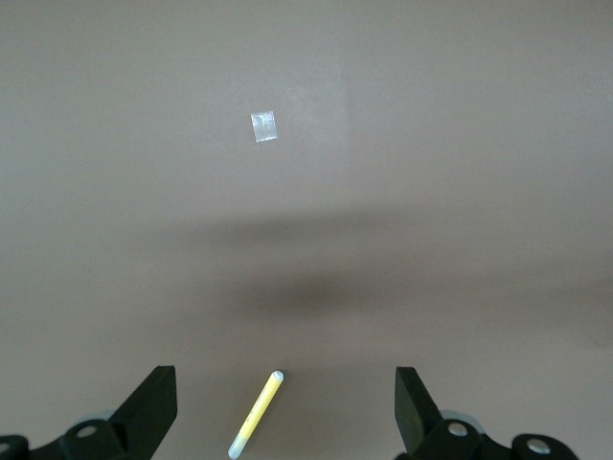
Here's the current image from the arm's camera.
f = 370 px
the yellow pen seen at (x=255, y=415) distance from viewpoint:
461 mm
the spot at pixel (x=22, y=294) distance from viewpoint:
432 mm
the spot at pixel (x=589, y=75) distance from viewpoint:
406 mm
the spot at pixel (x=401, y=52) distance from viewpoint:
395 mm
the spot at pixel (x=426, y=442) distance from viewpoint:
100 mm
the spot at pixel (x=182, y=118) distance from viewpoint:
400 mm
